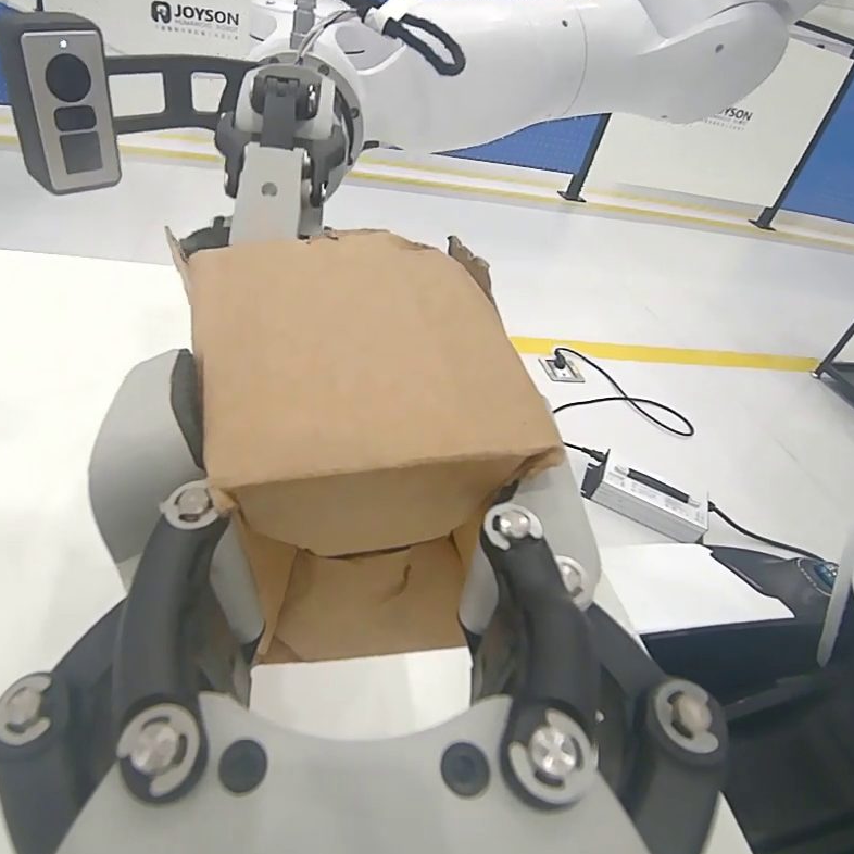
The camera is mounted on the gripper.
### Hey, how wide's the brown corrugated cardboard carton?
2.5 in

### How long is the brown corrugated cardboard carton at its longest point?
4.1 in

